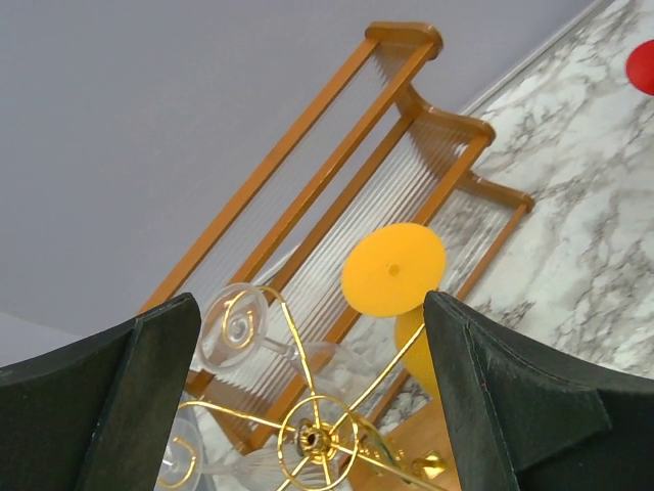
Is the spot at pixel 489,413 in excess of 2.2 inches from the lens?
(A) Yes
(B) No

A

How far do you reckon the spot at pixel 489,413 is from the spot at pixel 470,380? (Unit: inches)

0.5 inches

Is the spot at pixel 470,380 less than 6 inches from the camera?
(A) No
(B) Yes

B

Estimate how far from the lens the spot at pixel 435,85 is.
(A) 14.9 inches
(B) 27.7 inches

B

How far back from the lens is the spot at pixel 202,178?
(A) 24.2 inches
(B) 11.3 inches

A

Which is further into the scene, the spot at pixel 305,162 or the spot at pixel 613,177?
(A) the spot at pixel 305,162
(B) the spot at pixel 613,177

B

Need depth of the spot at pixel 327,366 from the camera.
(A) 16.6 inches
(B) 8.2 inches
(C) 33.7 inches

A

